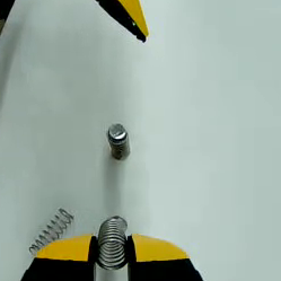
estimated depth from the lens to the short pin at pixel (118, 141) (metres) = 0.169
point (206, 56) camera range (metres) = 0.261
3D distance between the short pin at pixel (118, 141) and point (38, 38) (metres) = 0.192
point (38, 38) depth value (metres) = 0.261
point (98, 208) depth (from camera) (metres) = 0.208
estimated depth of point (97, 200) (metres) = 0.210
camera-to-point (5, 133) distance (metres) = 0.224
